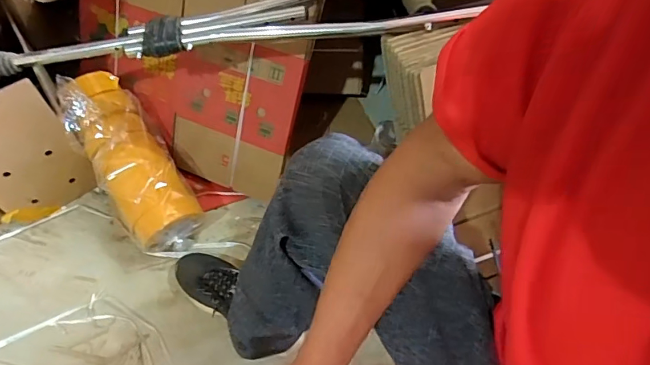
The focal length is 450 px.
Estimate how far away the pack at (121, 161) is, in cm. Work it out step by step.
Edge pixels: (78, 76), (181, 249)
Actual size ≈ 38.9 cm
Apparent size = √((181 - 78)² + (249 - 76)²) = 201 px
Depth = focal length · actual size / apparent size = 450 · 38.9 / 201 = 87.1 cm
